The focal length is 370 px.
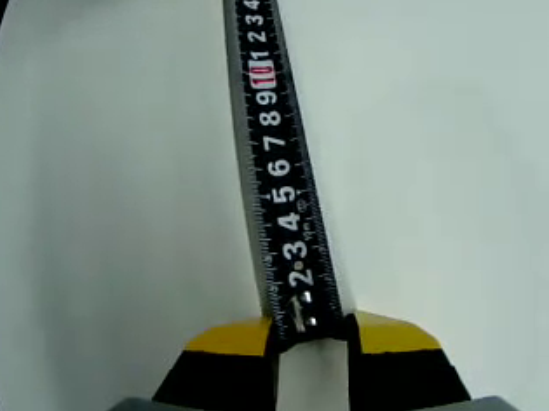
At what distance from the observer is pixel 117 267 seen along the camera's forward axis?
14.5 centimetres

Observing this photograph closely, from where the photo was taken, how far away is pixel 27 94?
16.4 cm

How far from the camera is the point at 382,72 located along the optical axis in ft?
0.503

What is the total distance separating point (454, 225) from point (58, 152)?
0.596ft

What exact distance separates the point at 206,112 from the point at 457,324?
13.9cm

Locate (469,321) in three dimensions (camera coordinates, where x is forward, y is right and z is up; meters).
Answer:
(0.133, 0.078, -0.051)

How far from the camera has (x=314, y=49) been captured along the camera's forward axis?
157mm

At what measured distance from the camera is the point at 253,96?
0.454ft

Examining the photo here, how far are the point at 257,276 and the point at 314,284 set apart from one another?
0.025 metres

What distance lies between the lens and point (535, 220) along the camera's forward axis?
13.7 centimetres

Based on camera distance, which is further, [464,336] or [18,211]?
[18,211]

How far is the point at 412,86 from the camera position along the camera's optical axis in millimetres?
151

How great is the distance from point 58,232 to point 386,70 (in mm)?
167

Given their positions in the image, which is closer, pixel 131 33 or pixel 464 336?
pixel 464 336

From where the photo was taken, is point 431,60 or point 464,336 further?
point 431,60

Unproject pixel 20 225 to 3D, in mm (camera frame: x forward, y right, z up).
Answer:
(151, -125, -15)

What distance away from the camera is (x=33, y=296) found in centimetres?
14.5

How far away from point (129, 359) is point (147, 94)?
11.7cm

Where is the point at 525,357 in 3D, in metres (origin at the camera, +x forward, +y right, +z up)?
(0.127, 0.107, -0.073)

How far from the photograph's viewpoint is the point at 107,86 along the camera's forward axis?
0.161 metres

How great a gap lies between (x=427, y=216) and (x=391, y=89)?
5.8 centimetres
